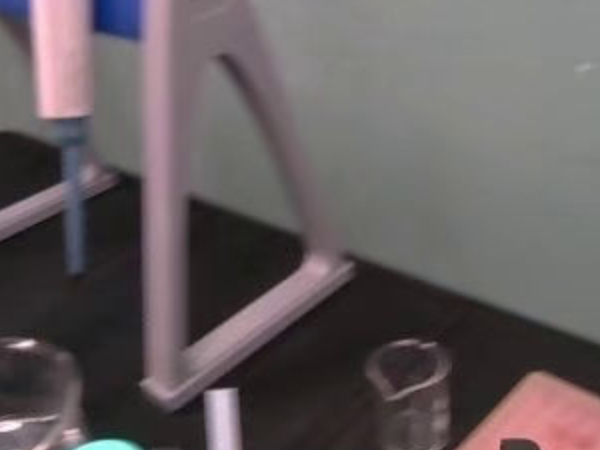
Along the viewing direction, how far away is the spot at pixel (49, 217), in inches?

27.2 in, roughly.

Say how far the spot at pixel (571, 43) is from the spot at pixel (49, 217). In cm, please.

Approximately 47.8 cm.

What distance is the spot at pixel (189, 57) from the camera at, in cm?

Close to 40.3 cm.

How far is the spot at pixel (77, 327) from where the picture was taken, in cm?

Maybe 55.1 cm.

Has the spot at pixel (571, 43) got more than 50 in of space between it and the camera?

No

